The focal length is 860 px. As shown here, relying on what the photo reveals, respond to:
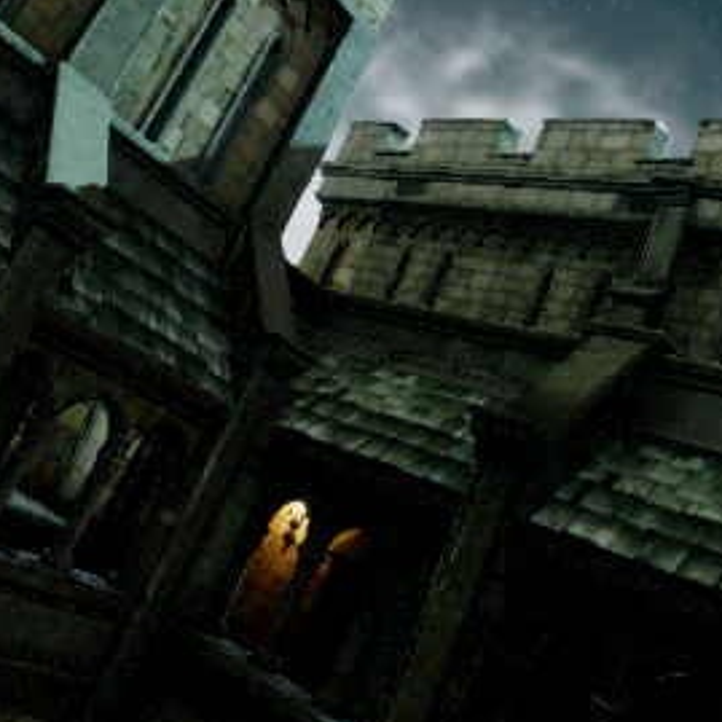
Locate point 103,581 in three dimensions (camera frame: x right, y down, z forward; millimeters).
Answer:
(-2892, 2380, 10009)

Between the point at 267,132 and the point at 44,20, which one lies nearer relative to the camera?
the point at 44,20

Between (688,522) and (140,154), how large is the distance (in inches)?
280

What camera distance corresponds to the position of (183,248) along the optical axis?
10.6m

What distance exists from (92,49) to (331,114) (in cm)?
380

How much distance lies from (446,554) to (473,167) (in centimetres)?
1010

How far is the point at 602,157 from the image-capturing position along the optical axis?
48.5 ft

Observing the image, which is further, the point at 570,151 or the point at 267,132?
the point at 570,151

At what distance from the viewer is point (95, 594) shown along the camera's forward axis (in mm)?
9319

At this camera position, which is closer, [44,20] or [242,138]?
[44,20]

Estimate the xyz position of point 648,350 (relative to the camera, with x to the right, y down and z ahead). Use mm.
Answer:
(3065, -173, 9279)

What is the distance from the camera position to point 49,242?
314 inches

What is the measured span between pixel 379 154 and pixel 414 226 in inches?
91.0

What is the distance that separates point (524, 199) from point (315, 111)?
5177mm

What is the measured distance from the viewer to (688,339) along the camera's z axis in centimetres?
1285

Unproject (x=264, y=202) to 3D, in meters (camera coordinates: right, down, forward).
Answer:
(-1.32, -2.20, 11.44)

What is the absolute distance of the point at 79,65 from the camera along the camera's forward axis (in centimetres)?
913

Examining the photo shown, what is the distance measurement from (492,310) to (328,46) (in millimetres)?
5542

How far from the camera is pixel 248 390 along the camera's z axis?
10.2 meters

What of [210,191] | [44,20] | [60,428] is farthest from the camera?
[60,428]

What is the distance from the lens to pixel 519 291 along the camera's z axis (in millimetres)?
14972

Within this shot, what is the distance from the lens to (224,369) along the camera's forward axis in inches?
405

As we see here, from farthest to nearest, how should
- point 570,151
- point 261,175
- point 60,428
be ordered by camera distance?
point 60,428, point 570,151, point 261,175
